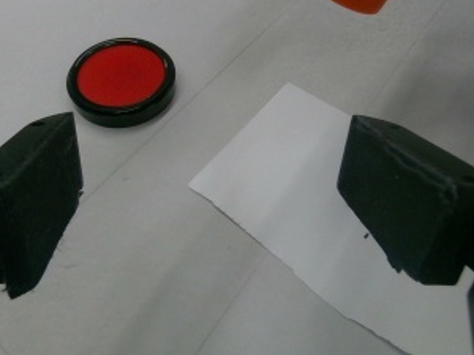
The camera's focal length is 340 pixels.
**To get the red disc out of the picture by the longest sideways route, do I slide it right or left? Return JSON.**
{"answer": "right"}

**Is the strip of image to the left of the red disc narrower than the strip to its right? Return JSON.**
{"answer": "yes"}

